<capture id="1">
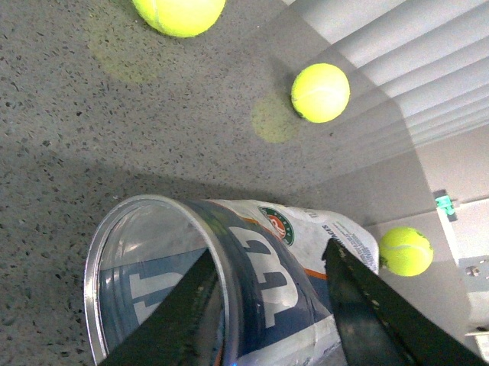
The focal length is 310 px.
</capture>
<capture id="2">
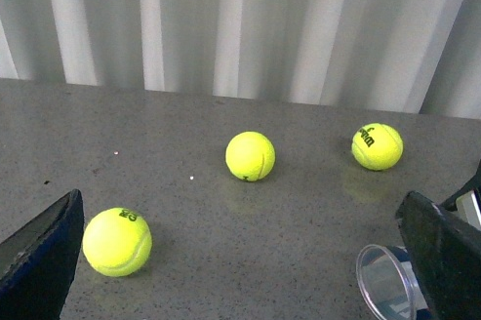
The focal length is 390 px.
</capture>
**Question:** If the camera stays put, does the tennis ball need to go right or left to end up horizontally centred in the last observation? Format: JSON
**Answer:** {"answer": "right"}

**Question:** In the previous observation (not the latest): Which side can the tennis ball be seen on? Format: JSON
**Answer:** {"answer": "right"}

